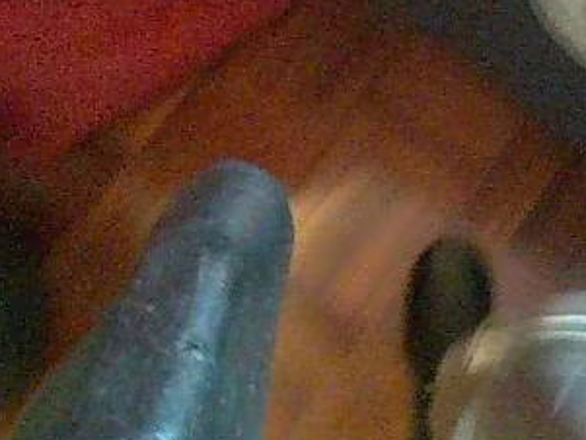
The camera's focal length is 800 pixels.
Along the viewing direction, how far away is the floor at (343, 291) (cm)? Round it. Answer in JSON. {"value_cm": 66}
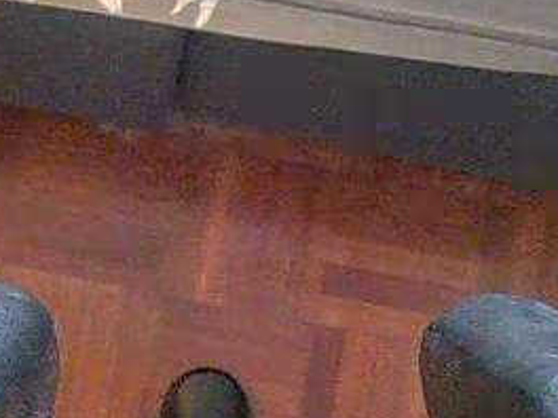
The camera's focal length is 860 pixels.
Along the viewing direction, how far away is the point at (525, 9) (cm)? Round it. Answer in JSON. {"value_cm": 42}
